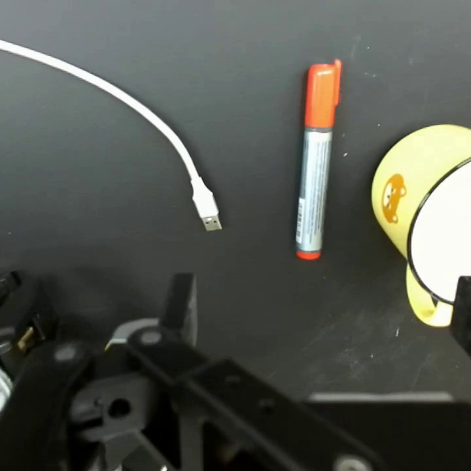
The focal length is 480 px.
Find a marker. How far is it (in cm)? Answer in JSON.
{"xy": [316, 176], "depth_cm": 31.9}
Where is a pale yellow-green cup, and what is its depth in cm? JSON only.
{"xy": [426, 176], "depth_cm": 26.3}
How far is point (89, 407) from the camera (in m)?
0.10
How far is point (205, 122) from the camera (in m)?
0.31
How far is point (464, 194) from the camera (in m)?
0.25
